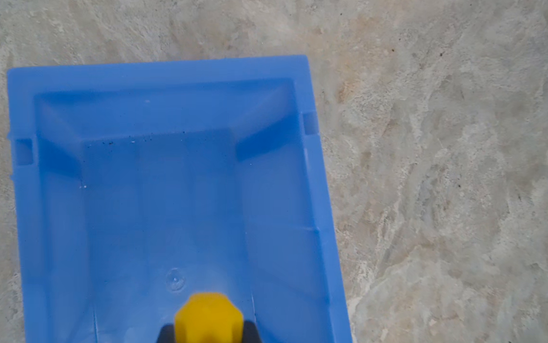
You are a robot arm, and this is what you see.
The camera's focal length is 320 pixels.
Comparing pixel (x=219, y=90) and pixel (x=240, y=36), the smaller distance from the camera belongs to pixel (x=219, y=90).
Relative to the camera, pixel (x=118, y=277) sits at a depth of 230 millimetres.
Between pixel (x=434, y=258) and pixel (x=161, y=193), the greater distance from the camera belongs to pixel (x=434, y=258).
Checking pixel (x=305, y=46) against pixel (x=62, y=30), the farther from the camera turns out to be pixel (x=305, y=46).
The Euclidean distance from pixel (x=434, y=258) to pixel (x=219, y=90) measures 284 millimetres.
